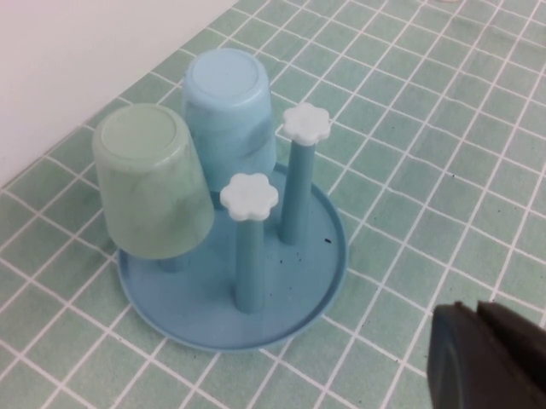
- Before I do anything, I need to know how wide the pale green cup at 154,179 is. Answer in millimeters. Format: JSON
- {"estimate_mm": 64}
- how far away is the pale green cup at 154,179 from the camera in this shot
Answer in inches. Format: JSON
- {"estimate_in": 12.1}
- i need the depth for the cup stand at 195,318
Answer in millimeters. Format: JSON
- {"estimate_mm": 385}
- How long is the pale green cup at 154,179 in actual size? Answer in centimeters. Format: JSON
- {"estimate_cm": 10.4}
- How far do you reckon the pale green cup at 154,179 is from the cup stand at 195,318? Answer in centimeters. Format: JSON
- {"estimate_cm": 12.5}
